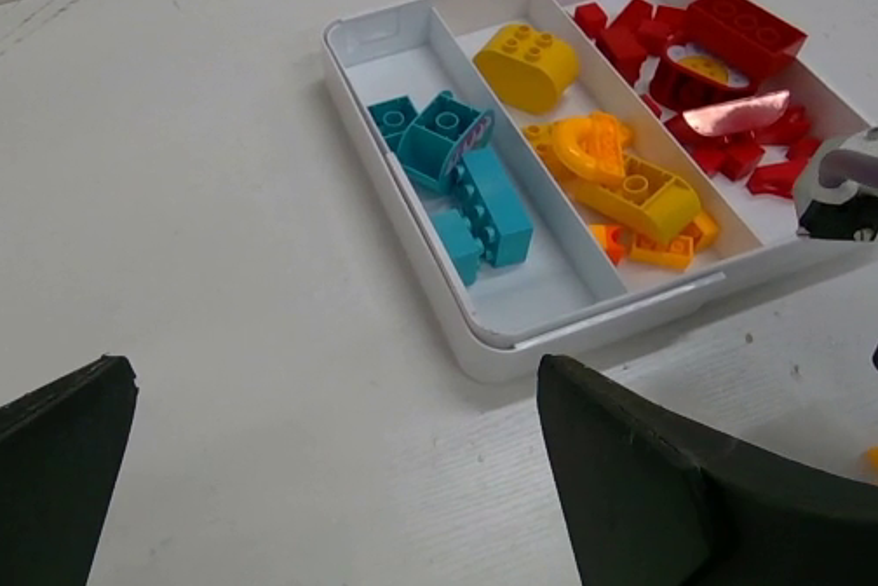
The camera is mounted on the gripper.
> Does nudging the glossy red lego @ <729, 25> on its right side, as the camera sees it, move it closer or farther, relative to the orange lego @ <589, 142>?
closer
> On a round trip from its current spot to the orange lego @ <589, 142> and back, does the gripper's outbound leg head left in the camera view?
no
> Were the photo printed and hung upside down on a wall, which of the orange lego @ <589, 142> or the glossy red lego @ <729, 25> would be seen nearer the floor?
the glossy red lego
